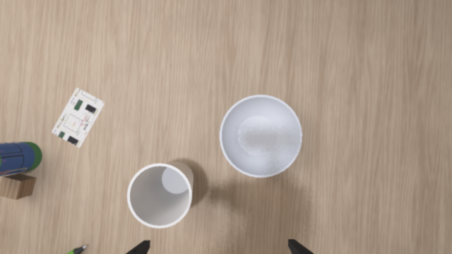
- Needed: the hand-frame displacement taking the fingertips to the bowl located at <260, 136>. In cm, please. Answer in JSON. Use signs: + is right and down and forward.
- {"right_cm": 6.8, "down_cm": -6.1, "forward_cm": 23.0}
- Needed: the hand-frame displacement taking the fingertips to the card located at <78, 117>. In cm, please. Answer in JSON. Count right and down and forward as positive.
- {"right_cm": -23.5, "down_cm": -9.2, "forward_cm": 23.8}
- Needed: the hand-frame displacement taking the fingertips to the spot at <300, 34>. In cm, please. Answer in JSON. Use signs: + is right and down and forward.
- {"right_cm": 13.6, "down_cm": -23.2, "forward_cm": 23.5}
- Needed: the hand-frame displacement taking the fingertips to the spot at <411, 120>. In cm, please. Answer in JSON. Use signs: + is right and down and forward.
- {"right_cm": 32.2, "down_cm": -8.8, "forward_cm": 23.0}
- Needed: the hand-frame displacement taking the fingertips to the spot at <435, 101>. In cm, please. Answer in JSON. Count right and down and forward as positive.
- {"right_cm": 36.3, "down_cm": -12.0, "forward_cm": 23.0}
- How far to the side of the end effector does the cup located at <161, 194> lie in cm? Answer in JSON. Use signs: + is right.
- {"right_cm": -9.0}
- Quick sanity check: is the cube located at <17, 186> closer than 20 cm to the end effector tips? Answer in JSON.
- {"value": false}
